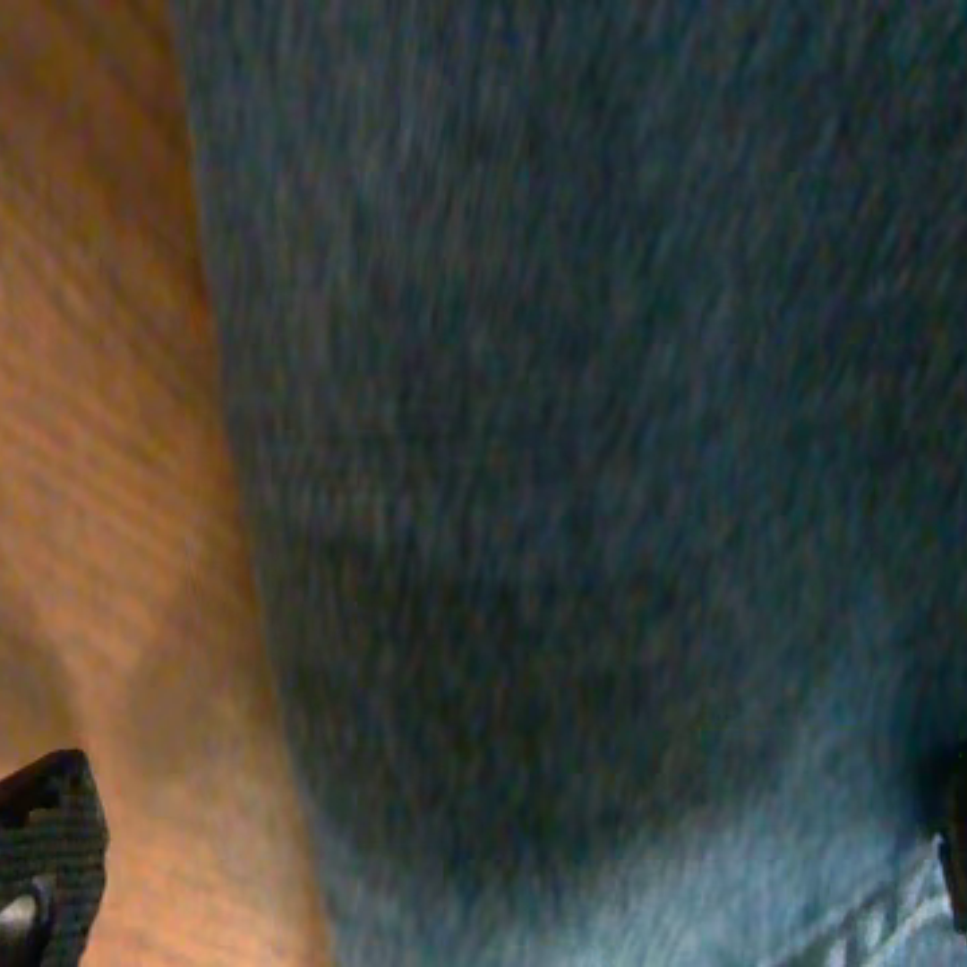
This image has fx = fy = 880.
How far does the arm still need to advance before the fingertips are even with the denim near (807, 350)?
A) 0.5 inches B) 1.0 inches C) 2.0 inches
B)
How big is the sideways gap from the hand to the denim near (807, 350), and which way?
A) 1.3 inches right B) 1.3 inches left
A)
How far up or down in the gripper frame must the TCP shift to be aligned with the denim near (807, 350)?
A) 1.7 inches up B) 1.7 inches down
A)
